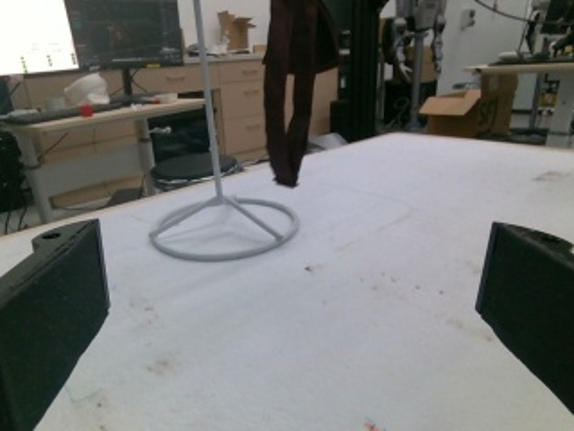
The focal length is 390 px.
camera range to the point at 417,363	201 mm.
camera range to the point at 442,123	2396 mm.
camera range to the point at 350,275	280 mm.
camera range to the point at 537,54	1994 mm.
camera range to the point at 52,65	1499 mm.
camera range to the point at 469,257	300 mm.
